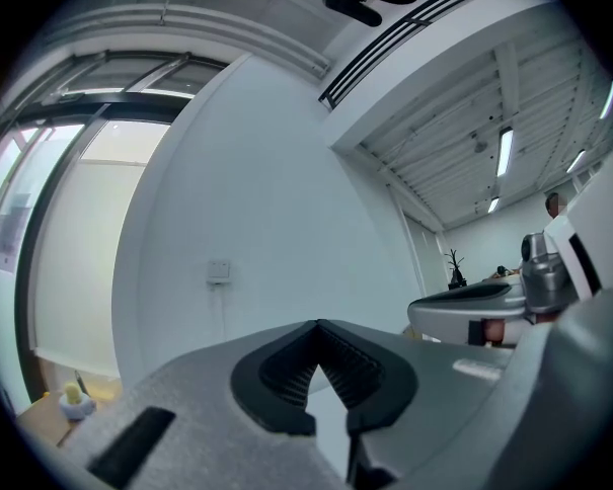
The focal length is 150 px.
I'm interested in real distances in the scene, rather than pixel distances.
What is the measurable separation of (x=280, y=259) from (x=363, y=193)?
1.069m

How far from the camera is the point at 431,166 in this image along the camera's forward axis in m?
1.758

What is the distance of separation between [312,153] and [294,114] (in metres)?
0.530

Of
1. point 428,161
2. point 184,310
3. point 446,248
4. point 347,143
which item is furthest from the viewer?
point 446,248

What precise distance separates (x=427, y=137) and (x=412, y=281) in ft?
5.693

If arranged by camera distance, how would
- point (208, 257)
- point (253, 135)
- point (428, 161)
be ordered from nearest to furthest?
1. point (208, 257)
2. point (253, 135)
3. point (428, 161)

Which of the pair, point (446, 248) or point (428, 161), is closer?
point (428, 161)

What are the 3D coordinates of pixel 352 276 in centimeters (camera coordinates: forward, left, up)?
(87.9, -27.2, -19.1)

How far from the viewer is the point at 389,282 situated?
1.105m

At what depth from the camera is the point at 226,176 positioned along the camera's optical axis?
63.8cm

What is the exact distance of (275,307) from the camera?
0.578 m

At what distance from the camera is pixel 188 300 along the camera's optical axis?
0.427m

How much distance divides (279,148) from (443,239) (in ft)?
17.516

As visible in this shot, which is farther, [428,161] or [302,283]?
[428,161]

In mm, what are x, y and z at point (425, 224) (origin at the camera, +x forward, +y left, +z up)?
(3220, -2954, 537)

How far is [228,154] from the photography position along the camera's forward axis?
677 millimetres

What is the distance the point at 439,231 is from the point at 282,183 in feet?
17.418

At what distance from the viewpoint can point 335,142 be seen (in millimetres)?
1231

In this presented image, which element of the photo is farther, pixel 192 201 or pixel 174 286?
pixel 192 201

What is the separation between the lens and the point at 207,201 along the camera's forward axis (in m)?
0.558

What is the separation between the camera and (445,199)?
257.6 centimetres

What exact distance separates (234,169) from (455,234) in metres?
5.797

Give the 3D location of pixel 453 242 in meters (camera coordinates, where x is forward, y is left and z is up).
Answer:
(3.624, -4.561, 0.105)
